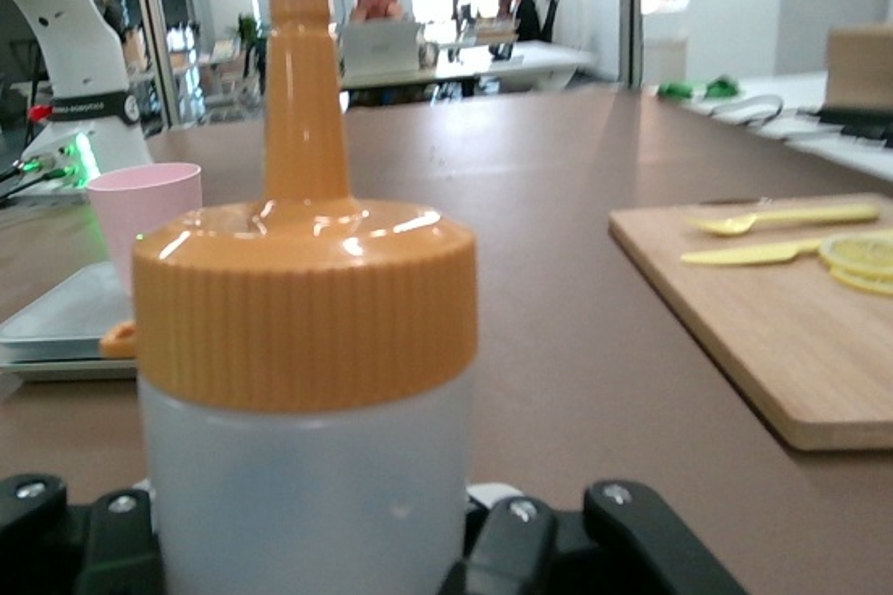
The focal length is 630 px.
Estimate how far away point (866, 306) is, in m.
0.373
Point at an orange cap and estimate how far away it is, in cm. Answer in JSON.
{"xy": [304, 299], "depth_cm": 7.8}
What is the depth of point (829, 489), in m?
0.263
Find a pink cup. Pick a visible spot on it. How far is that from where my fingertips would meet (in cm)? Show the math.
Where the fingertips would meet: pixel (338, 449), depth ≈ 16.4 cm
Pink cup: pixel (136, 201), depth ≈ 39.8 cm
Forward = object depth − fingertip depth = 39.8 − 16.4 = 23.4 cm
Right of the fingertips ≈ -14.4 cm
Down from the fingertips ≈ -7.2 cm
Straight-line distance = √(forward² + right² + down²) = √(23.4² + (-14.4)² + (-7.2)²) = 28.4 cm
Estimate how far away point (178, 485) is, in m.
0.089
